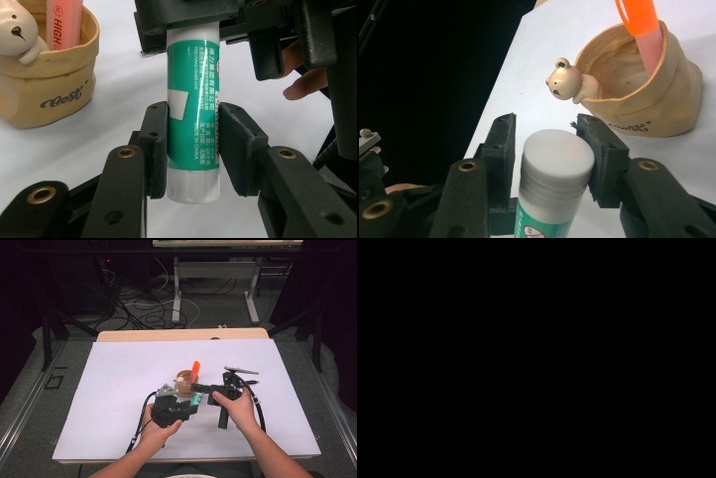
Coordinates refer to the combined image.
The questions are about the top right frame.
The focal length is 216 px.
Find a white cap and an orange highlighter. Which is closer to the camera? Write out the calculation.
White cap: pixel (557, 158), depth ≈ 7.9 cm
Orange highlighter: pixel (643, 25), depth ≈ 11.9 cm
Comparison: 7.9 < 11.9
Closer: white cap
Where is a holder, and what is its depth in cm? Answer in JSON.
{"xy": [659, 99], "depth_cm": 13.6}
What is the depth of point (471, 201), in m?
0.055
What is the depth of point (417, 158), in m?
1.023
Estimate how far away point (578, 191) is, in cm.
7.9
